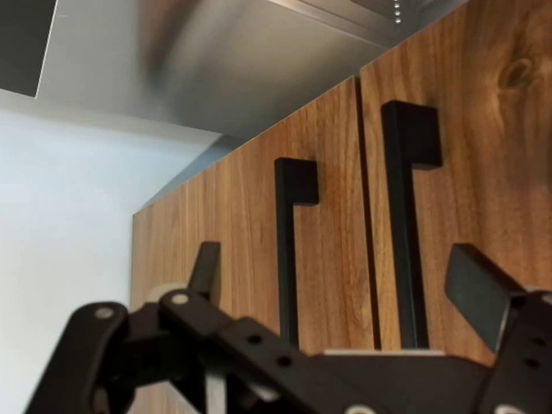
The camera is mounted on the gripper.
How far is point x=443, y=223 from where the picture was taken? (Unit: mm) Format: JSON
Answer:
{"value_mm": 226}
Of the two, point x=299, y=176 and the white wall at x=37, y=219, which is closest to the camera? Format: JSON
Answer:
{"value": "point x=299, y=176"}
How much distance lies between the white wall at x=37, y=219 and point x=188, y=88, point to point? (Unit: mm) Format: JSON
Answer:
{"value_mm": 347}
